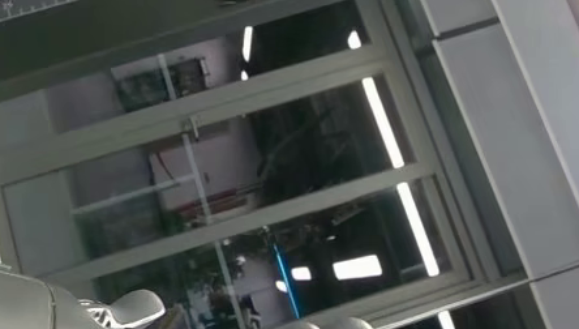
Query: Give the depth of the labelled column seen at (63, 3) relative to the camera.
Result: I'd estimate 47.8 centimeters.
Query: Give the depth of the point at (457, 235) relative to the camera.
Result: I'd estimate 311.2 centimeters.
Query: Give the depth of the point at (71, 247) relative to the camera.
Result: I'd estimate 318.4 centimeters.
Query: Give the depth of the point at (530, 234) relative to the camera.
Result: I'd estimate 291.8 centimeters.
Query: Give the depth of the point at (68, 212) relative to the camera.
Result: I'd estimate 323.7 centimeters.
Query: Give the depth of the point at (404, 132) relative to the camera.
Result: I'd estimate 326.2 centimeters.
